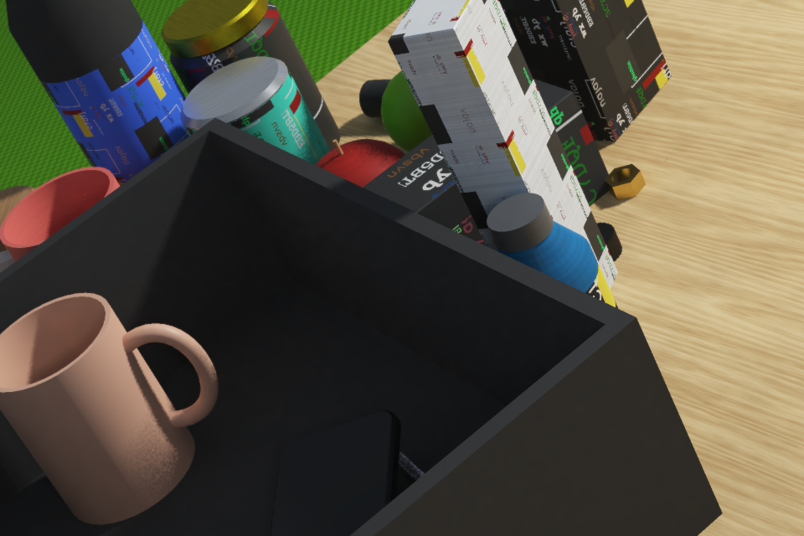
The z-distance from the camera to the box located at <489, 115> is 929 mm.
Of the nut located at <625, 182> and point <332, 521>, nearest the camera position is point <332, 521>.
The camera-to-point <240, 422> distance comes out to 1066 mm.
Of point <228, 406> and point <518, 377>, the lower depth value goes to point <518, 377>.
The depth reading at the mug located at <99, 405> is 1001 mm.
